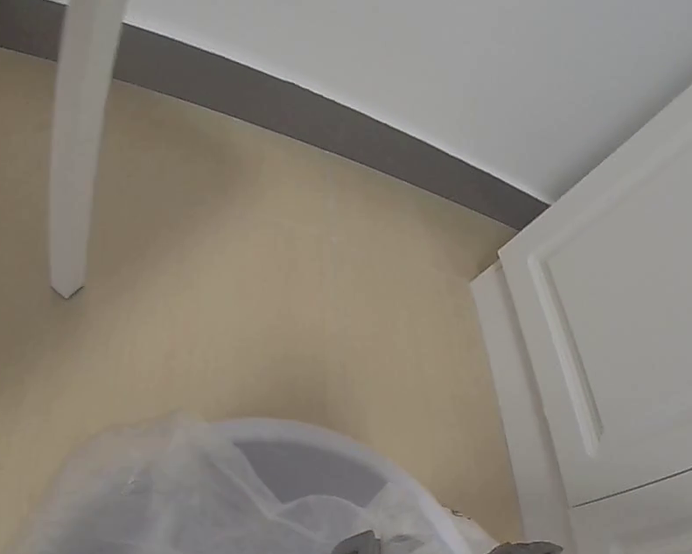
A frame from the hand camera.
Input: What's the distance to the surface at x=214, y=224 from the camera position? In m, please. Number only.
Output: 0.565
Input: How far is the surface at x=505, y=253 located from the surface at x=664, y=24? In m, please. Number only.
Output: 0.463
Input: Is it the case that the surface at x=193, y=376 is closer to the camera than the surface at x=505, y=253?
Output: Yes.
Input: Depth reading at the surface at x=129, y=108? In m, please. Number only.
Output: 0.599
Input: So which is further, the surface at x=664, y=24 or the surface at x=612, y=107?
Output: surface at x=612, y=107
